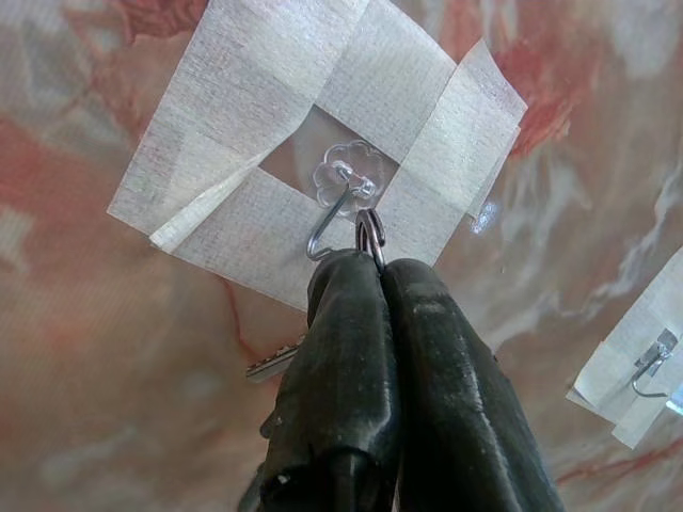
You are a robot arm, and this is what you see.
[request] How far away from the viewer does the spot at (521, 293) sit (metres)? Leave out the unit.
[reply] 0.182
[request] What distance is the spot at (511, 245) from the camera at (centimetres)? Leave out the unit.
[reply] 16.9
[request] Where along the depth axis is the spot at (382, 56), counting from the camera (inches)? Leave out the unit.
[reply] 4.9
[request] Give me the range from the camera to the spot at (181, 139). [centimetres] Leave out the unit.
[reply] 11.5
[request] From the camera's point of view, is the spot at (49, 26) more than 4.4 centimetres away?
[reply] Yes
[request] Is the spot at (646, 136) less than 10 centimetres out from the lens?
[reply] No
